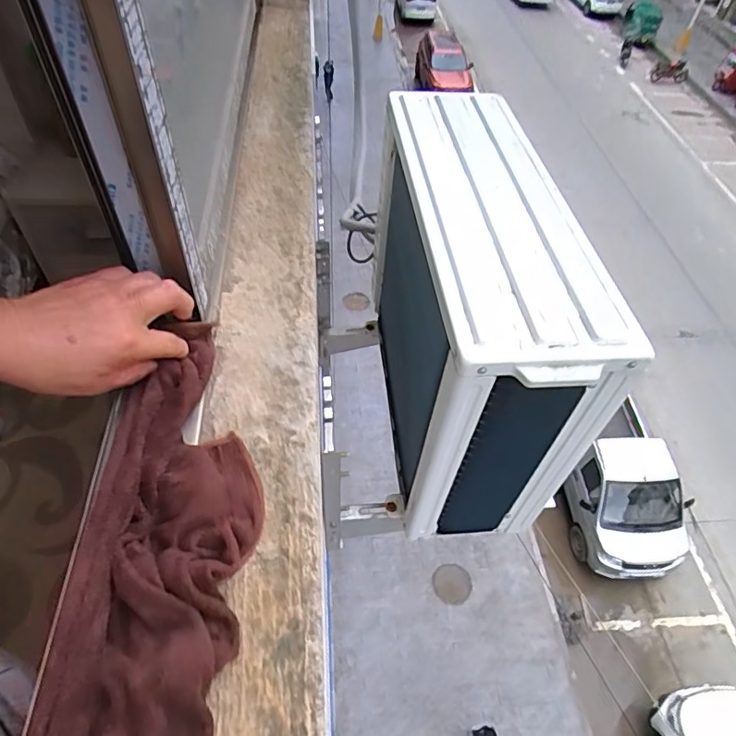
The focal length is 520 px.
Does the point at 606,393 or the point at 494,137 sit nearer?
the point at 606,393

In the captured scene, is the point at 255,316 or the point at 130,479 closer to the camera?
the point at 130,479

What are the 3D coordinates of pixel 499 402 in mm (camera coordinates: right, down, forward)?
(222, 59, 871)

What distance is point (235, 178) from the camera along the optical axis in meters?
0.668

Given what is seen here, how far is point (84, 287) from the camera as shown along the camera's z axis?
1.267 ft

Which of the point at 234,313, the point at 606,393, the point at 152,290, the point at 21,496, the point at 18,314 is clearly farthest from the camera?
the point at 21,496

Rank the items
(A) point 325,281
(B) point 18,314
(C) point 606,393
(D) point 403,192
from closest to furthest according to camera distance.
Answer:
(B) point 18,314 → (C) point 606,393 → (D) point 403,192 → (A) point 325,281

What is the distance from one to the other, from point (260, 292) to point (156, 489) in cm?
24.6

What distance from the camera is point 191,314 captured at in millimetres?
464

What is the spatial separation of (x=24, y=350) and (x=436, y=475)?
2.027 ft

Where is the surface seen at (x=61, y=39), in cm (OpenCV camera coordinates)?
(-18.9, -20.2, 31.7)

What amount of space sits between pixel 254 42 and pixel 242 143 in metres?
0.354

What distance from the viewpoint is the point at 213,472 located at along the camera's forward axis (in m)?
0.389

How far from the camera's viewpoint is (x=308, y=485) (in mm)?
417

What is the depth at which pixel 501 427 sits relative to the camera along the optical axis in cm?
88.9

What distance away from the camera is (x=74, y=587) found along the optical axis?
30.8 centimetres

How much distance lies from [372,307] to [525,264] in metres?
0.656

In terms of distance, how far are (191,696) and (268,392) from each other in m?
0.239

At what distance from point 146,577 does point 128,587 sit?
0.011m

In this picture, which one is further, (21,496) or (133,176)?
(21,496)

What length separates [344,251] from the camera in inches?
50.88

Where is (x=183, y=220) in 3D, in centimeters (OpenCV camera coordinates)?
(-15.0, -12.0, 42.1)

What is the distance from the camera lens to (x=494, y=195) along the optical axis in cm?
81.8
